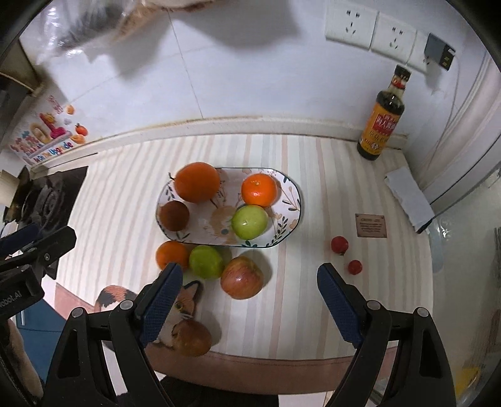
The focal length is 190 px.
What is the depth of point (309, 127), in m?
0.408
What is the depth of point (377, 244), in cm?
31.0
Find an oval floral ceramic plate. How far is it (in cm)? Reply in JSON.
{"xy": [291, 203], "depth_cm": 34.0}
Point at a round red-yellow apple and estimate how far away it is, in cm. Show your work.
Position in the image: (242, 277)
Opposite edges: (227, 294), (256, 264)
Size in pixels = √((256 - 227)² + (294 - 264)²) = 42 px
Real size ≈ 6.1 cm
Distance = focal length · real size / size in pixels = 190 · 6.1 / 42 = 27.6 cm
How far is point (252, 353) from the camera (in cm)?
25.8
